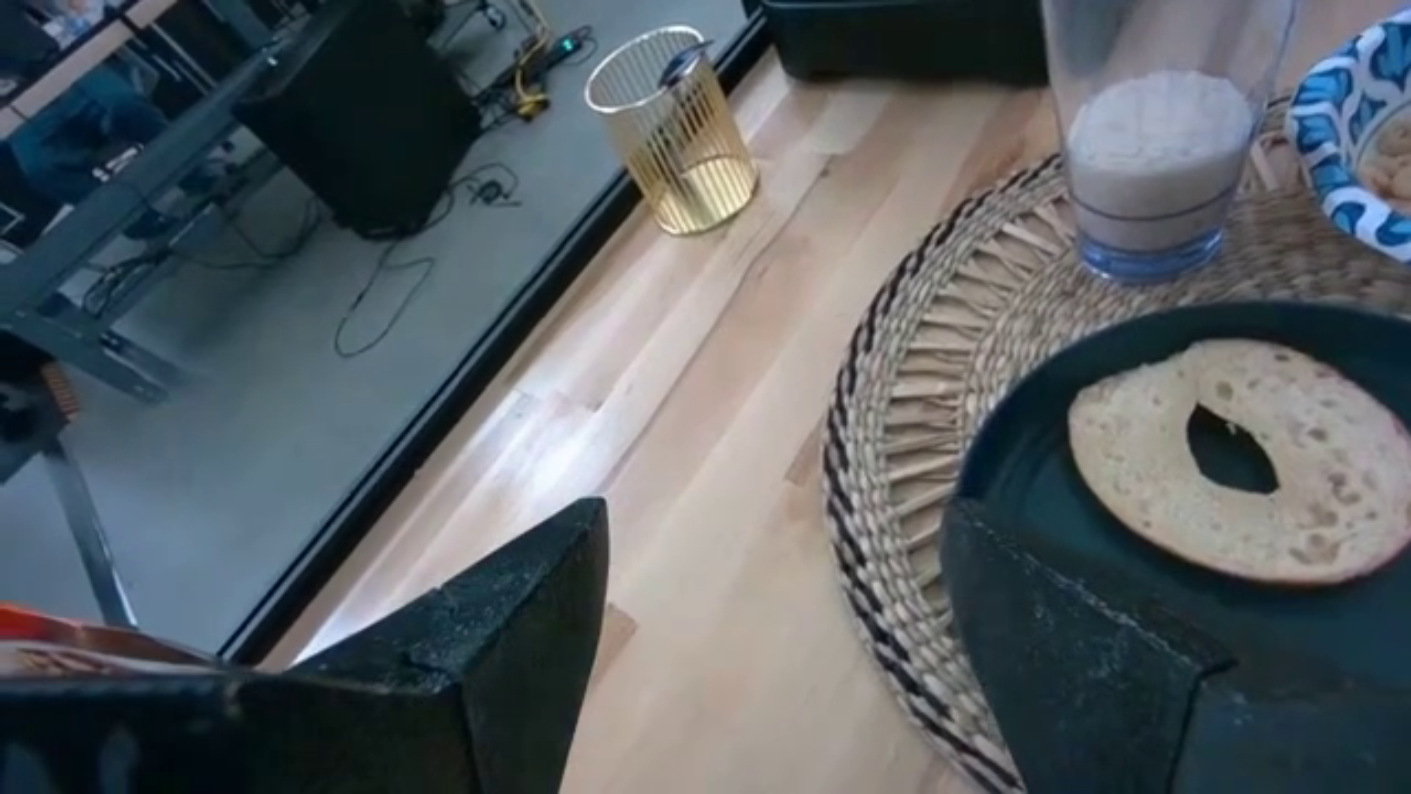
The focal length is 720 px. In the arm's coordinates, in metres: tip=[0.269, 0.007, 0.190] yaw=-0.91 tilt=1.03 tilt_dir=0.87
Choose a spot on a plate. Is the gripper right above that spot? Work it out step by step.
Plate: at (1339, 625)
Where the gripper would land: (923, 768)
Error right in the picture ≈ 0.138 m
Error up in the picture ≈ 0.029 m
Picture right, in the arm's axes = (cos(yaw), sin(yaw)) = (cos(-0.91), sin(-0.91)) = (0.614, -0.790)
Picture up, in the arm's axes = (-sin(yaw), cos(yaw)) = (0.790, 0.614)
Move = error right × picture right + error up × picture up = 0.138 × (0.614, -0.790) + 0.029 × (0.790, 0.614) = (0.108, -0.091) m
Target = tip + move = (0.269, 0.007) + (0.108, -0.091) = (0.377, -0.084) m
Distance to move = √(0.108² + (-0.091)²) = 0.141 m
Lined up (within 0.02 m)? 0.141 ≥ 0.02, so no
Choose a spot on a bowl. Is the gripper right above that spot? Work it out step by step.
Bowl: at (1350, 111)
Where the gripper would land: (923, 768)
Error right in the picture ≈ 0.229 m
Error up in the picture ≈ 0.234 m
Picture right, in the arm's axes = (cos(yaw), sin(yaw)) = (cos(-0.91), sin(-0.91)) = (0.614, -0.790)
Picture up, in the arm's axes = (-sin(yaw), cos(yaw)) = (0.790, 0.614)
Move = error right × picture right + error up × picture up = 0.229 × (0.614, -0.790) + 0.234 × (0.790, 0.614) = (0.325, -0.037) m
Target = tip + move = (0.269, 0.007) + (0.325, -0.037) = (0.594, -0.030) m
Distance to move = √(0.325² + (-0.037)²) = 0.327 m
Lined up (within 0.02 m)? 0.327 ≥ 0.02, so no
